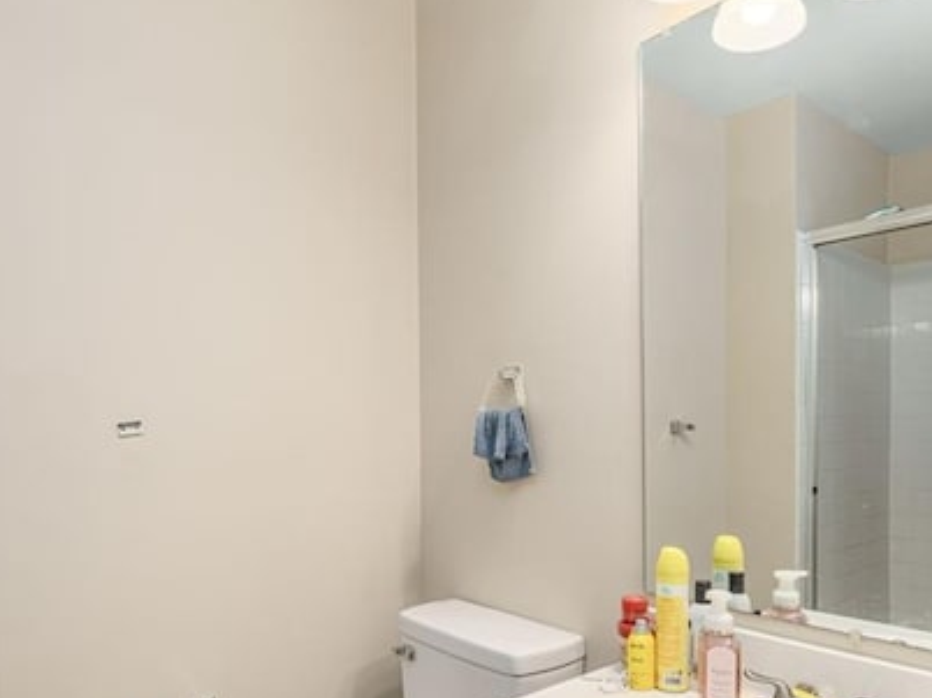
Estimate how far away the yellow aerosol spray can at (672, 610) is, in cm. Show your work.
Opposite edges: (673, 545), (672, 692)
True span ≈ 24.2 cm
Span in the image = √((673 - 672)² + (692 - 545)²) = 147 px
Focal length ≈ 690 px
Depth = focal length · true span / span in the image = 690 · 24.2 / 147 = 113.6 cm
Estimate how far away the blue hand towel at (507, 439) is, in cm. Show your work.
Opposite edges: (503, 407), (503, 483)
True span ≈ 16.4 cm
Span in the image = 483 - 407 = 76 px
Depth = focal length · true span / span in the image = 690 · 16.4 / 76 = 148.9 cm
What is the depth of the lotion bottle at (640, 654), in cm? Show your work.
Opposite edges: (639, 617), (641, 691)
True span ≈ 12.2 cm
Span in the image = √((641 - 639)² + (691 - 617)²) = 74 px
Depth = focal length · true span / span in the image = 690 · 12.2 / 74 = 113.8 cm
